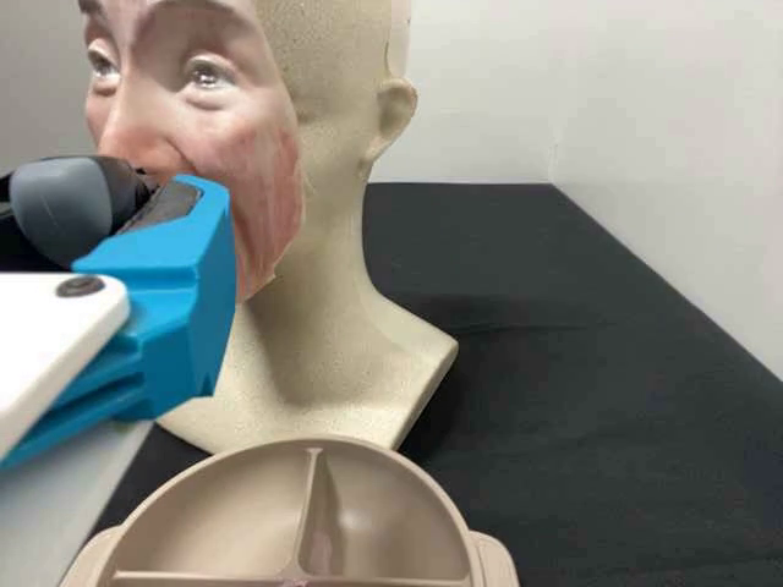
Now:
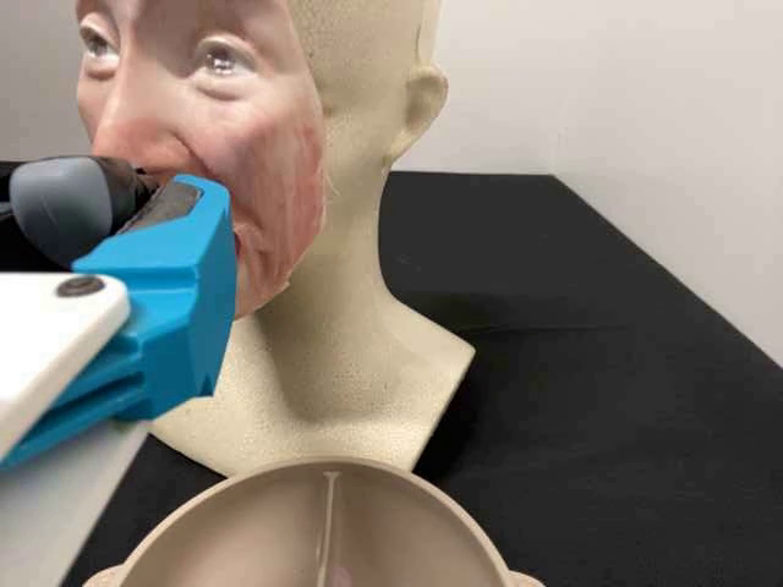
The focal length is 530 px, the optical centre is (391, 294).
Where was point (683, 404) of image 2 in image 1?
[659, 394]
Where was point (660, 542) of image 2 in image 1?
[625, 518]
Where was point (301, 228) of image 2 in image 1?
[282, 223]
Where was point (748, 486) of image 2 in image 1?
[715, 468]
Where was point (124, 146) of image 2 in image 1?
[123, 151]
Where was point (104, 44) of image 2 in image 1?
[108, 65]
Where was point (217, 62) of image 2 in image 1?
[203, 78]
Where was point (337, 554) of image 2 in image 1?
[318, 522]
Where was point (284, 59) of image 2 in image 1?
[261, 74]
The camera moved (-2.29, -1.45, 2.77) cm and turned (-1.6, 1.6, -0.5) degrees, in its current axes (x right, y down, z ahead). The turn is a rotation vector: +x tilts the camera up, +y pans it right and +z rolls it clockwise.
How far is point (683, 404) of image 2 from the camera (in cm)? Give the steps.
Same point in image 1: (659, 394)
Lens distortion: small
Without the rotation = (659, 394) rotated by (1.6, -1.6, 0.5) degrees = (639, 380)
Parallax in x = 639 - 683 = -44 px
Pixels from centre = 639 - 391 = 248 px
Depth = (focal length · move right - pixels from centre · move ahead) / parallax = (530 · (-2.29) - 248 · 2.77) / (-44) = (-1213.7 - 686.96) / (-44) = -1900.66 / (-44) = 43.2 cm
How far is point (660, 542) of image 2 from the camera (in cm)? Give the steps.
Same point in image 1: (625, 518)
Lens distortion: small
Without the rotation = (625, 518) rotated by (1.6, -1.6, 0.5) degrees = (603, 500)
Parallax in x = 603 - 660 = -57 px
Pixels from centre = 603 - 391 = 212 px
Depth = (focal length · move right - pixels from centre · move ahead) / parallax = (530 · (-2.29) - 212 · 2.77) / (-57) = (-1213.7 - 587.24) / (-57) = -1800.94 / (-57) = 31.6 cm
